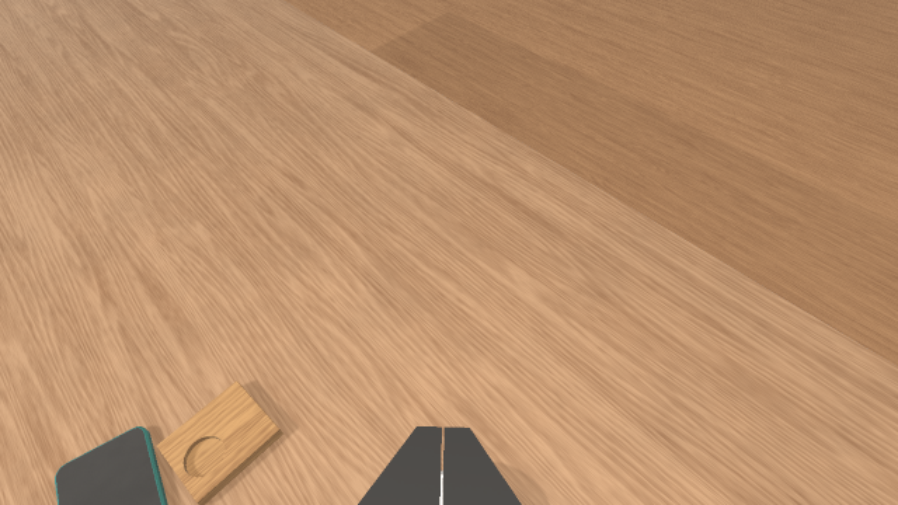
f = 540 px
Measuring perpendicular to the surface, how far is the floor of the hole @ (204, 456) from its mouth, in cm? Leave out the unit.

0.5

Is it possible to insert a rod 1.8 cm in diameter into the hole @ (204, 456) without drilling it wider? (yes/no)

yes

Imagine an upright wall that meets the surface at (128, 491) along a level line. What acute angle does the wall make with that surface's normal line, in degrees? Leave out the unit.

0

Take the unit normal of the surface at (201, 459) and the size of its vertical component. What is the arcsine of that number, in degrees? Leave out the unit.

90

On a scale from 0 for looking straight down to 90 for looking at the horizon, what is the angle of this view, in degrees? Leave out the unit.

40

